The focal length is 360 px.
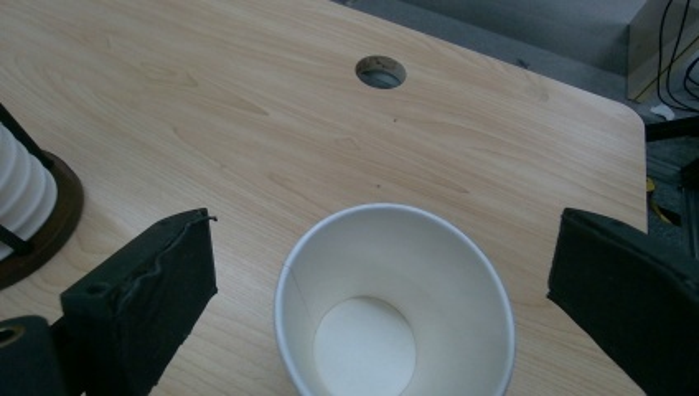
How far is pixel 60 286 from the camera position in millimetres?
211

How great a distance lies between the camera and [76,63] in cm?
31.4

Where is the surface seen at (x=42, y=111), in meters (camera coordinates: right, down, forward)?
(-0.243, -0.068, 0.282)

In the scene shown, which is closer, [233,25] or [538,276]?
[538,276]

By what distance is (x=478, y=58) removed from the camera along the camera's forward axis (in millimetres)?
370

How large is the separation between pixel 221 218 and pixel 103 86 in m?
0.17

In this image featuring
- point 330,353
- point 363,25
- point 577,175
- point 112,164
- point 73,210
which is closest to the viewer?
point 330,353

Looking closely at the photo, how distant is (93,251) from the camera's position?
0.736 ft

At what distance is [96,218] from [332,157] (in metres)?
0.17

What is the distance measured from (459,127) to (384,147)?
0.237 feet

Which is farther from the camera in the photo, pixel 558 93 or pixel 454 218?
pixel 558 93

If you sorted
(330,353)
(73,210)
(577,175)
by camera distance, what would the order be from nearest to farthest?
(330,353)
(73,210)
(577,175)

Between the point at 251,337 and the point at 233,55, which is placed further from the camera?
the point at 233,55

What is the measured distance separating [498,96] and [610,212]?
0.14 meters

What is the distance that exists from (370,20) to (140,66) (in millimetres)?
234

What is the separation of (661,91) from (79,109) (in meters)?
1.61

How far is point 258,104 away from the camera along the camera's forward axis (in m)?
0.31

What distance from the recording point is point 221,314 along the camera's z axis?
0.692ft

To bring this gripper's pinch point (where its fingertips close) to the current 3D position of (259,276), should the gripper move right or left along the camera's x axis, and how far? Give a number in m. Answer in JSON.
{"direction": "left", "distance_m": 0.065}

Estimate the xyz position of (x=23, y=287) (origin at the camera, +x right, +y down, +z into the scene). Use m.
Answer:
(-0.191, 0.053, 0.209)

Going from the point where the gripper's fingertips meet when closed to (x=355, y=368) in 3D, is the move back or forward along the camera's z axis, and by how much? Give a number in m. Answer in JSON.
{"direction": "forward", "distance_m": 0.085}

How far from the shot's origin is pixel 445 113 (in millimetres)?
320

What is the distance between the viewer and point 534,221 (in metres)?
0.27

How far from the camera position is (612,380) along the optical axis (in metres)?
0.21

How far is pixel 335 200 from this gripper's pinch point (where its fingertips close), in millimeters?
149

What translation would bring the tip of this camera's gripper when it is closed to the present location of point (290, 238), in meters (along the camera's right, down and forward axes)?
(-0.048, 0.021, 0.129)

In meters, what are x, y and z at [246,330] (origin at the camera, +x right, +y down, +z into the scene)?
(-0.059, 0.077, 0.207)
